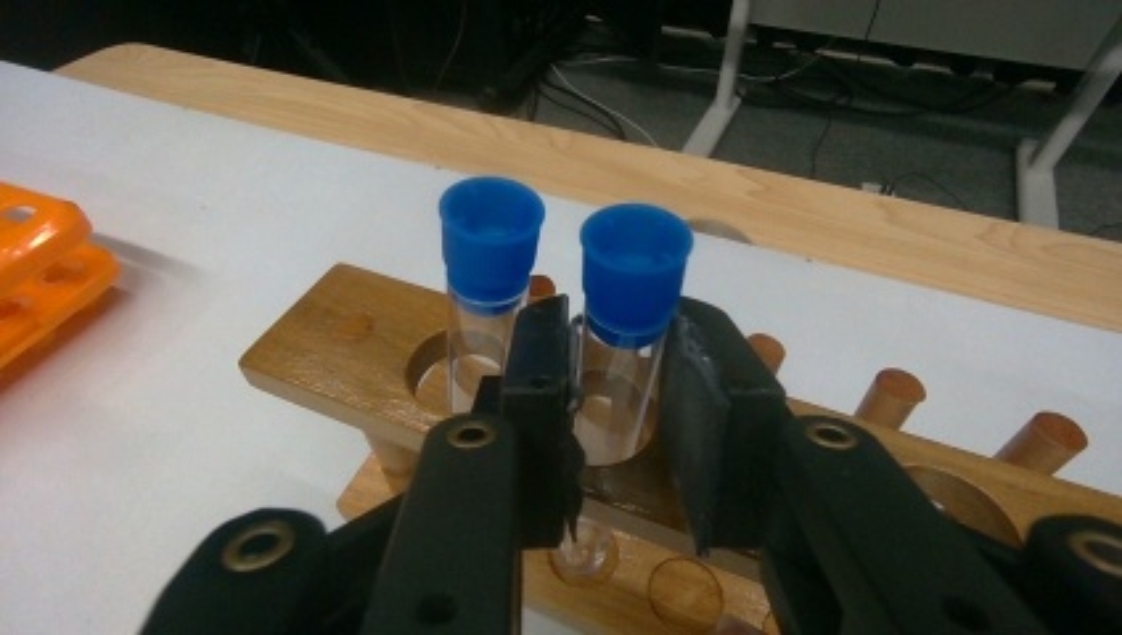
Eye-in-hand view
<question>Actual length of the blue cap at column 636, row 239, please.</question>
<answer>20 millimeters</answer>
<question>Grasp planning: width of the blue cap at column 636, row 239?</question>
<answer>14 millimeters</answer>
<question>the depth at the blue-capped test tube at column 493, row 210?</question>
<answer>91 millimeters</answer>
